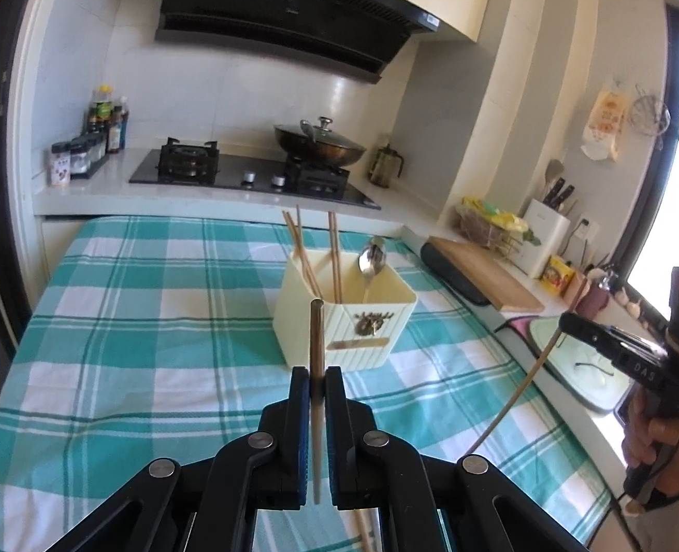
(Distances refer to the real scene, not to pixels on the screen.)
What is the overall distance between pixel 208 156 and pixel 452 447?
939mm

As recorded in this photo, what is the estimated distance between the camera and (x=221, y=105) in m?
1.04

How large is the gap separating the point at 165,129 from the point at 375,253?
1.02 meters

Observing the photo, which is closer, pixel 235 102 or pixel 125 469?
pixel 125 469

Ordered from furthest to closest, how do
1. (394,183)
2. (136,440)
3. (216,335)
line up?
(394,183), (216,335), (136,440)

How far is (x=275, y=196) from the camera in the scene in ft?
2.68

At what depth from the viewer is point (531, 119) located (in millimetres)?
912

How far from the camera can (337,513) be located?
0.844 feet

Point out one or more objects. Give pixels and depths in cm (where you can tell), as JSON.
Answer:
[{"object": "chopstick", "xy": [316, 346]}, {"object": "checked tablecloth", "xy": [150, 325], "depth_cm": 38.8}]

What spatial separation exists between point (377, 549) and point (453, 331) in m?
0.47

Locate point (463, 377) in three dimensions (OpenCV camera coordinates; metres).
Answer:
(0.217, 0.172, 0.506)

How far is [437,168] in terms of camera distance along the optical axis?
3.670ft

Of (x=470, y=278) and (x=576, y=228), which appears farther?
(x=576, y=228)

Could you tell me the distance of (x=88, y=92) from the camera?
0.67 meters

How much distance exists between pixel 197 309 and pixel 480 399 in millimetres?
479

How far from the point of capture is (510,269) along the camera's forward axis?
0.95 m

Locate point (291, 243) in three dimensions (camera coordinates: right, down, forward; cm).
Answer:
(-10.9, -7.6, 73.3)

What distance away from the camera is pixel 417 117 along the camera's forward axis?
3.971ft
